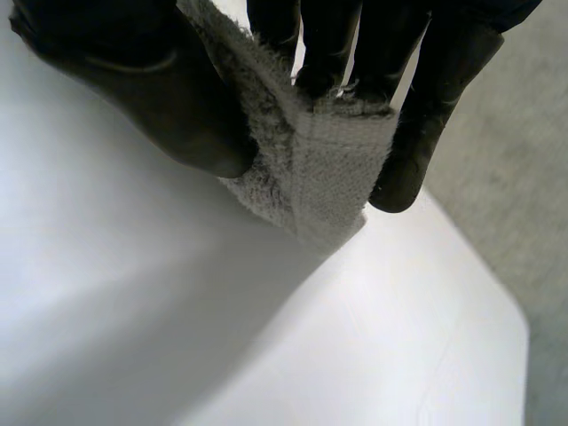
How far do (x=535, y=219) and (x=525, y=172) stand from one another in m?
0.08

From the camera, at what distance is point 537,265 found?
1.968 feet

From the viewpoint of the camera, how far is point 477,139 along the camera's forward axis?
61.5cm

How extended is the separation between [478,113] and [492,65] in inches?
3.08

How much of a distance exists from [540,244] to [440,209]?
0.17m

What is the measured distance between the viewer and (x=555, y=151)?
1.816 feet

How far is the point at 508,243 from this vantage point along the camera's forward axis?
0.62 m

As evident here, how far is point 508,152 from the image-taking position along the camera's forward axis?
0.59m

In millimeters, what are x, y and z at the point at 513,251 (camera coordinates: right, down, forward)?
(414, 74, 618)

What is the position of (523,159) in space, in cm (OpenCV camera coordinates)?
(40.6, -8.5, 58.1)

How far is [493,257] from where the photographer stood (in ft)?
2.09

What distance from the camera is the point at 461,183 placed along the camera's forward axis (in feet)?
2.12

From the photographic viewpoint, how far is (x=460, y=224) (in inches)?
26.00

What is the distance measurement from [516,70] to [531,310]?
1.359 feet

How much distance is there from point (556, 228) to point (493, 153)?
159 millimetres

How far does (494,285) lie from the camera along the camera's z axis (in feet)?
2.04

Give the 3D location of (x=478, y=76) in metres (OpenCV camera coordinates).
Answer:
(0.339, -0.228, 0.593)

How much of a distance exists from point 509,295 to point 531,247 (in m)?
0.10
